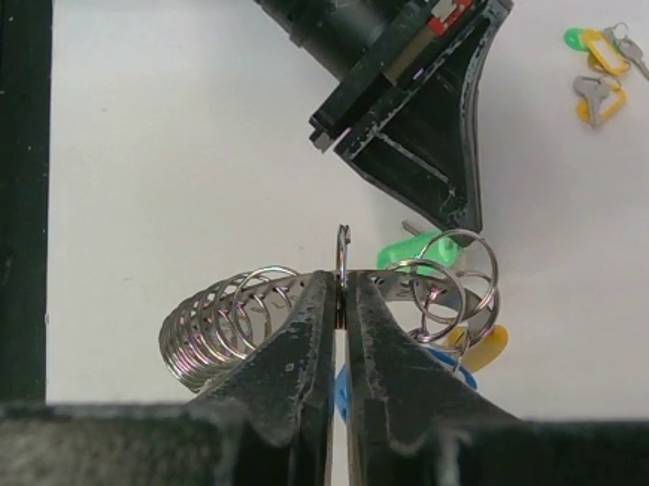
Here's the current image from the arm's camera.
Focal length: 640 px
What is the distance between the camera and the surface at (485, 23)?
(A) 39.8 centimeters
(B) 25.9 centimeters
(B) 25.9 centimeters
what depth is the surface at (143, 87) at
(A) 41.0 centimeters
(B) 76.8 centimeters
(A) 41.0 centimeters
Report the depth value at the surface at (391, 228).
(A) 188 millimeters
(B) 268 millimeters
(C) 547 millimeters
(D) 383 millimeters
(D) 383 millimeters
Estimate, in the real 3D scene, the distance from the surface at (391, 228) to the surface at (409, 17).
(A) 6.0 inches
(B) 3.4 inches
(A) 6.0 inches
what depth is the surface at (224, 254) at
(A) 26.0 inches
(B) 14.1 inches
(B) 14.1 inches
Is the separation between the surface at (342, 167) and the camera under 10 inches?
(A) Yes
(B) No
(B) No
